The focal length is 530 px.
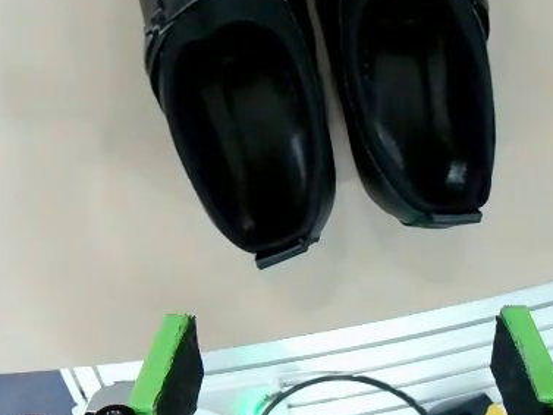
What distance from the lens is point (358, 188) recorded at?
321 mm

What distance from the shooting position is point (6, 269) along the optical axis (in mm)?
344

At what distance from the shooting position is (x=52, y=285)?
347 millimetres

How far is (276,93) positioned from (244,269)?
0.491ft

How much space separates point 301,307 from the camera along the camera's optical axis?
0.348 m

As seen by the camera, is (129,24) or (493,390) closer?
(129,24)

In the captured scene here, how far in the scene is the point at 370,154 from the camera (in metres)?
0.226

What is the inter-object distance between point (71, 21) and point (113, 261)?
6.05 inches

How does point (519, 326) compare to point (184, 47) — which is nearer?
point (519, 326)

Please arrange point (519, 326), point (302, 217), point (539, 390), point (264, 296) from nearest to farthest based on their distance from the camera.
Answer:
point (539, 390)
point (519, 326)
point (302, 217)
point (264, 296)

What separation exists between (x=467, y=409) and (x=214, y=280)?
35.6 centimetres

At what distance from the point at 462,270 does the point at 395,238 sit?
5.4 centimetres

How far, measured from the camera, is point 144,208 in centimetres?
32.8

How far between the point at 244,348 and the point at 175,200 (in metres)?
0.246

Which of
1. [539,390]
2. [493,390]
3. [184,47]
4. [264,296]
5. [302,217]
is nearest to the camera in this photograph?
[539,390]

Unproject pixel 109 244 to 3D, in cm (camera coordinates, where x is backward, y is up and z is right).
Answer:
(-33.6, -2.4, -10.9)

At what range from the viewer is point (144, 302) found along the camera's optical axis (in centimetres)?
34.9

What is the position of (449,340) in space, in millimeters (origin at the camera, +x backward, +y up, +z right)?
(-520, -140, 176)

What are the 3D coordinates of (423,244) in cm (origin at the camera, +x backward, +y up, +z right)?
(-33.3, -2.4, 9.4)

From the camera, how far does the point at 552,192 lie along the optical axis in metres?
0.321

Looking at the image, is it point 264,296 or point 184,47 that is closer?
point 184,47

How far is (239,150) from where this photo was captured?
23.3 cm

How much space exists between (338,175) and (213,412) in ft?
1.135
